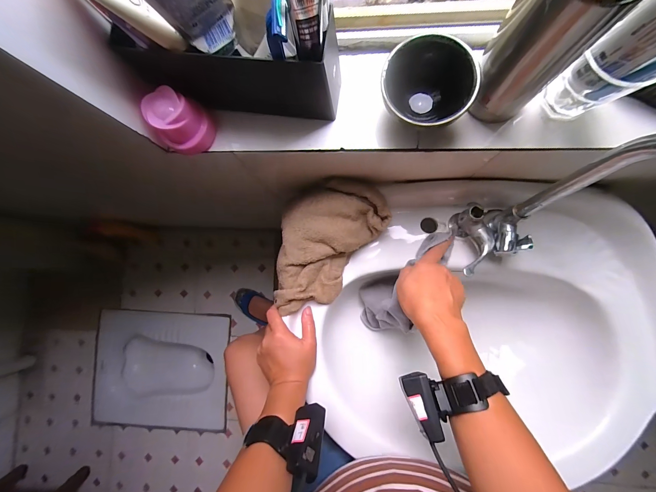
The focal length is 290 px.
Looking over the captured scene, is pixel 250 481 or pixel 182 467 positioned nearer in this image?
pixel 250 481

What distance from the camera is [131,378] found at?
45.09 inches

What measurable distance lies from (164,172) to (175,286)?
430mm

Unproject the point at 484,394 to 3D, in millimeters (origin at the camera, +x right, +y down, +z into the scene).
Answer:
(165, 156, 305)

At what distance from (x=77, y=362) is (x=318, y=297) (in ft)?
3.902

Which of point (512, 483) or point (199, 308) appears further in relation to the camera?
point (199, 308)

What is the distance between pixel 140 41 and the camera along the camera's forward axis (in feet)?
0.786

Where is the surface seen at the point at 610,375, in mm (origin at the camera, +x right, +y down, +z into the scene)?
(411, 189, 423)

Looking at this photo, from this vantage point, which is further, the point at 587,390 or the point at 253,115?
the point at 587,390

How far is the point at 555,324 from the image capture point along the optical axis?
1.469ft

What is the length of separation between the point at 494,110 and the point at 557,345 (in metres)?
0.375

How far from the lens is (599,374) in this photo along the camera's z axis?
1.395 ft

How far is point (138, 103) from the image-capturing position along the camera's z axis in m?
0.294

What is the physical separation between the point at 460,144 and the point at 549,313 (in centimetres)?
32.4

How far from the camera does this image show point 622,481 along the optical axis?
1106 millimetres

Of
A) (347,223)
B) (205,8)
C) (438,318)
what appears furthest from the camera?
(347,223)

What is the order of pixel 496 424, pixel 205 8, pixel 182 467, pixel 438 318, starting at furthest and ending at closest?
pixel 182 467
pixel 438 318
pixel 496 424
pixel 205 8

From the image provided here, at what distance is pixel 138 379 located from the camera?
45.50 inches

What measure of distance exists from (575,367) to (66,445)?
1.589m

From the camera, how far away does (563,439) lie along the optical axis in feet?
1.366

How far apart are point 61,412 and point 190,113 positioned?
137.3 centimetres

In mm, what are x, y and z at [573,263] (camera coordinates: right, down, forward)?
(372, 27, 438)

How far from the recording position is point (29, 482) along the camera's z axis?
3.406 ft
